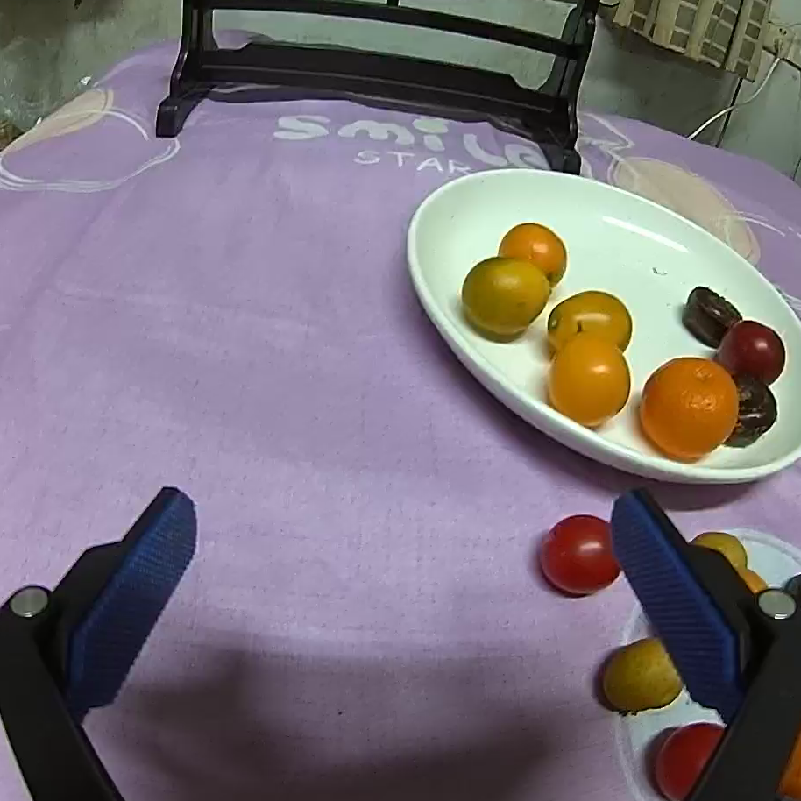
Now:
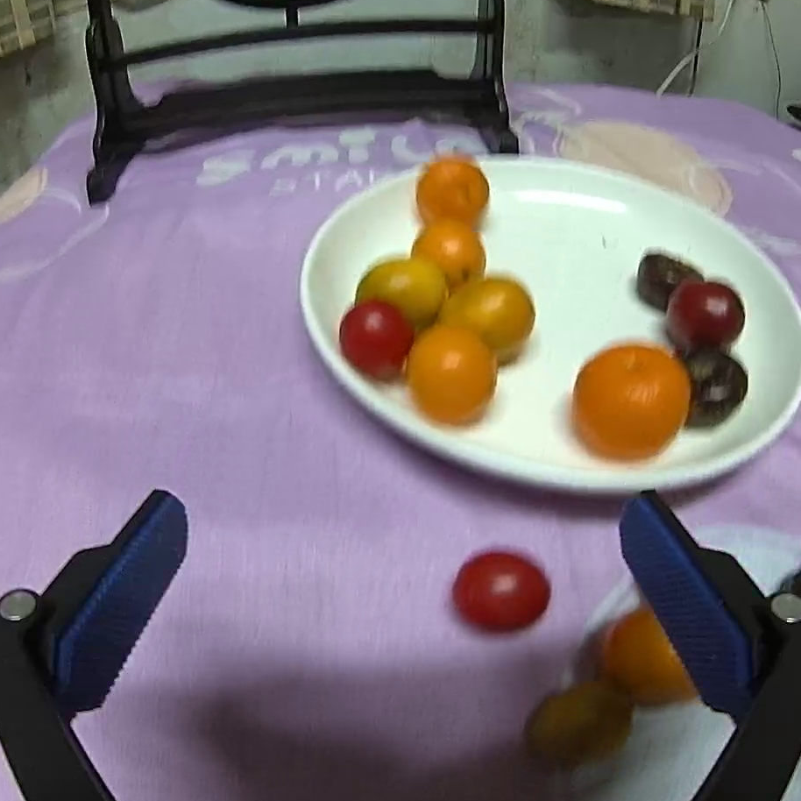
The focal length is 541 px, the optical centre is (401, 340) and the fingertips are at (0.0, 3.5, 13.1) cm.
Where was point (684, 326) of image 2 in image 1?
[732, 357]
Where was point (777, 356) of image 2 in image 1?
[799, 397]
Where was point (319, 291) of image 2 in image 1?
[423, 263]
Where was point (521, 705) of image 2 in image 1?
[590, 659]
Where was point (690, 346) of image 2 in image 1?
[734, 374]
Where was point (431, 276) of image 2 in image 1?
[537, 275]
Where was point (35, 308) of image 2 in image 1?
[105, 225]
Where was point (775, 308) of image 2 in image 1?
[799, 357]
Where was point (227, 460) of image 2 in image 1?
[323, 406]
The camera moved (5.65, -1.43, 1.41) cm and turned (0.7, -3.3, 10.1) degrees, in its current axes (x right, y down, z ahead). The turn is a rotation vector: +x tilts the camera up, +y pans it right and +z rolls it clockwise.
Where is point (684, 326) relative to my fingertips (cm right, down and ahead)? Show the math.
In image 1: (732, 357)
Lens distortion: too large to triangulate
Estimated depth ~ 22.8 cm
Right of the camera ~ 13.3 cm
Down from the camera ~ -0.6 cm
From the fingertips = (right, down, depth) - fingertips = (13.3, -0.6, 22.8) - (0.0, 3.5, 13.1) = (13.3, -4.1, 9.7) cm
Between the fingers? no
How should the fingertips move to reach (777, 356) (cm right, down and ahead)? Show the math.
In image 1: (799, 397)
Lens distortion: too large to triangulate
Estimated depth ~ 21.6 cm
Right of the camera ~ 18.3 cm
Down from the camera ~ 0.8 cm
From the fingertips = (right, down, depth) - fingertips = (18.3, 0.8, 21.6) - (0.0, 3.5, 13.1) = (18.3, -2.7, 8.5) cm
Between the fingers? no
